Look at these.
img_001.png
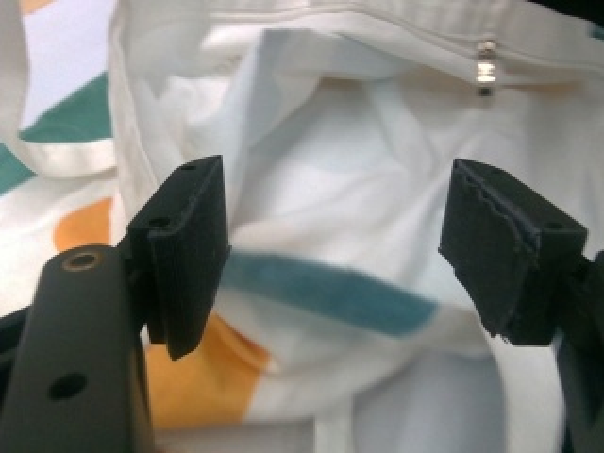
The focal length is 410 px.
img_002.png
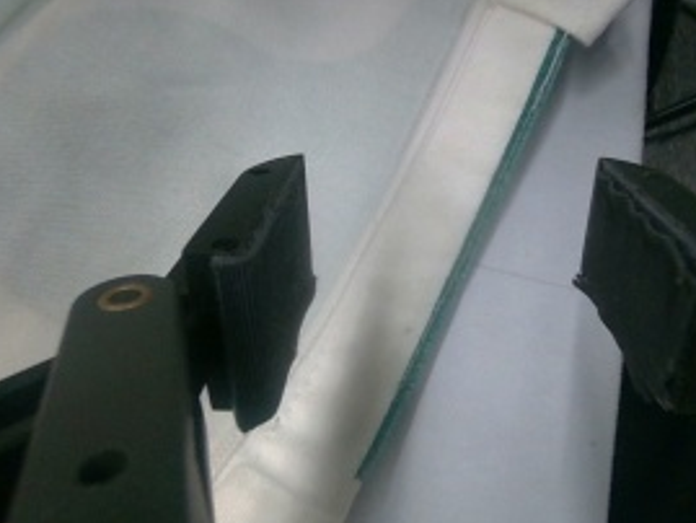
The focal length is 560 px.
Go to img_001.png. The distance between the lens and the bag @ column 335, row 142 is 27.7 centimeters.
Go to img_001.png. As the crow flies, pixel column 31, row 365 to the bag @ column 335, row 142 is 24.2 centimeters.
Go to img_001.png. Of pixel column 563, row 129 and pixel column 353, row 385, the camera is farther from pixel column 563, row 129.
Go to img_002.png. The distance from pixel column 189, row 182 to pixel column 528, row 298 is 9.9 centimeters.
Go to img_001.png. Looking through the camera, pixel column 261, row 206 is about 23.8 centimeters away.
